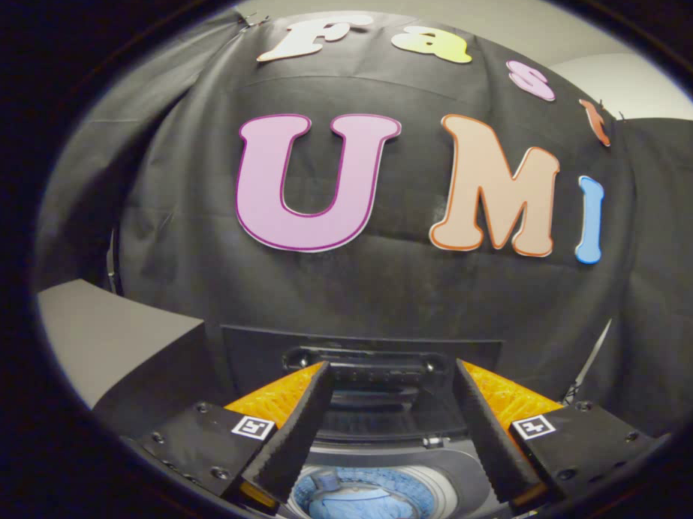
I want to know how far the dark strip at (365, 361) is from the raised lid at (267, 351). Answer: 111 mm
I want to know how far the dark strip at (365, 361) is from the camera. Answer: 248 mm
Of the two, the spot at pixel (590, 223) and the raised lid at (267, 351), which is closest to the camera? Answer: The raised lid at (267, 351)
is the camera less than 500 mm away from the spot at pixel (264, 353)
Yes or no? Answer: Yes
